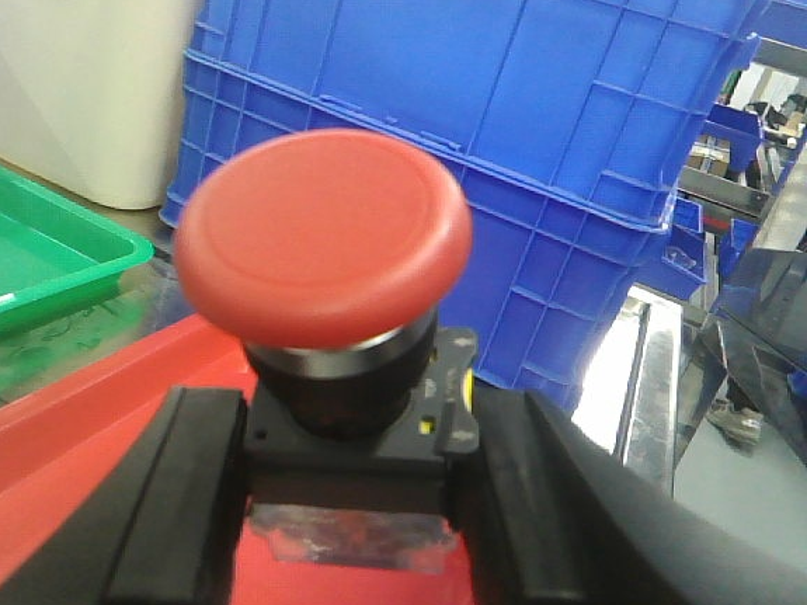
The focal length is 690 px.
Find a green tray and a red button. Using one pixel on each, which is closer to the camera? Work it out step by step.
Green tray: pixel (7, 254), depth ≈ 53.8 cm
Red button: pixel (327, 235), depth ≈ 8.2 cm
Compare the depths: 8.2 < 53.8
Answer: red button
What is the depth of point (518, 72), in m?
0.493
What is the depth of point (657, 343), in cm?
67.4
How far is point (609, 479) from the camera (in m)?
0.086
